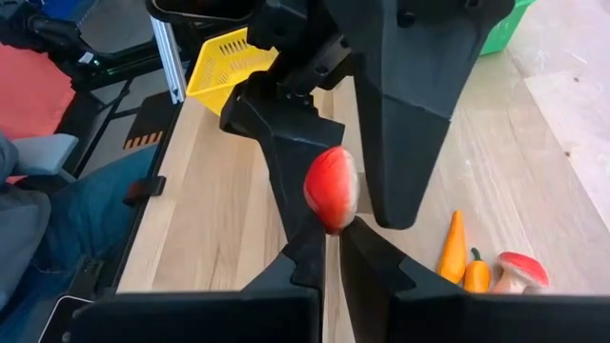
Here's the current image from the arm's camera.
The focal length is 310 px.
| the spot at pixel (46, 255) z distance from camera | 68 cm. |
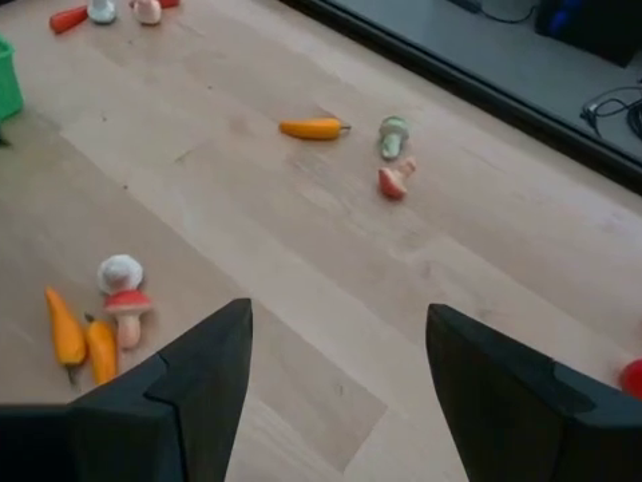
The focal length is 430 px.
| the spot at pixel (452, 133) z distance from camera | 41 cm. |
